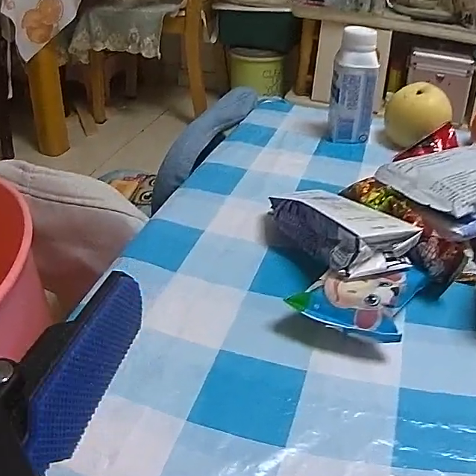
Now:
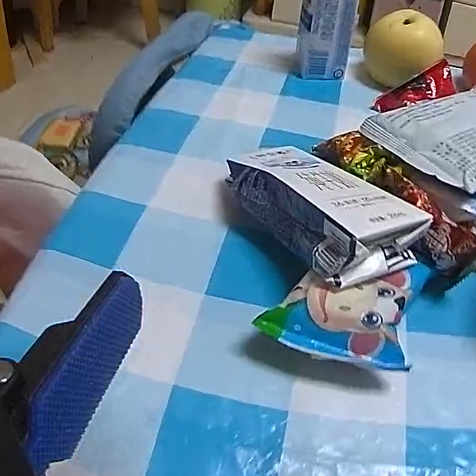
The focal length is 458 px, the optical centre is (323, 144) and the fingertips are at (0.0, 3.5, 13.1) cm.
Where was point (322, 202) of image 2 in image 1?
[337, 217]
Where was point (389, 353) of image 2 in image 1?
[385, 326]
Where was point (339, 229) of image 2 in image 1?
[348, 232]
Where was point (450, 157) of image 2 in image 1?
[443, 192]
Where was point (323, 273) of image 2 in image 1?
[337, 267]
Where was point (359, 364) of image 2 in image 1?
[364, 337]
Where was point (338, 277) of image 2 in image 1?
[347, 270]
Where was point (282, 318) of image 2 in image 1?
[305, 300]
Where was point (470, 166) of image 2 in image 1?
[458, 197]
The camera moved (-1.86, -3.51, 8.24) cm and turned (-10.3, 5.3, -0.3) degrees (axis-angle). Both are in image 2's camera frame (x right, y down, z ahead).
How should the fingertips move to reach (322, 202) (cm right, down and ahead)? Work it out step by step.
Same point in image 1: (337, 217)
Lens distortion: small
Without the rotation = (337, 217) rotated by (10.3, -5.3, 0.3) degrees = (294, 134)
Shift in y = 134 - 202 = -68 px
Pixels from centre = 134 - 144 = -10 px
Depth = (focal length × move down - pixels from centre × move ahead) / shift = (458 × (-3.51) - (-10) × 8.24) / (-68) = (-1607.58 - (-82.4)) / (-68) = -1525.18 / (-68) = 22.4 cm
Right of the camera = (x - centre x) × depth / focal length = (322 - 323) × 22.4 / 458 = 0.0 cm
Down from the camera = (y - centre y) × depth / focal length = (202 - 144) × 22.4 / 458 = 2.8 cm
Offset = (right, down, depth) - fingertips = (0.0, 2.8, 22.4) - (0.0, 3.5, 13.1) = (0.0, -0.7, 9.3) cm
Would the fingertips close on that exact spot? no
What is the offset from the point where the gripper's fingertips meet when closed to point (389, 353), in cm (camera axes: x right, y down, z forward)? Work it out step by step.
Same point in image 1: (385, 326)
Lens distortion: large, but it has little effect on this depth
Without the rotation = (385, 326) rotated by (10.3, -5.3, 0.3) degrees = (339, 235)
Shift in y = 235 - 353 = -118 px
Pixels from centre = 235 - 144 = 91 px
Depth = (focal length × move down - pixels from centre × move ahead) / shift = (458 × (-3.51) - 91 × 8.24) / (-118) = (-1607.58 - 749.84) / (-118) = -2357.42 / (-118) = 20.0 cm
Right of the camera ≈ 3.1 cm
Down from the camera ≈ 9.9 cm
Offset = (right, down, depth) - fingertips = (3.1, 9.9, 20.0) - (0.0, 3.5, 13.1) = (3.1, 6.4, 6.9) cm
Would the fingertips close on that exact spot? no
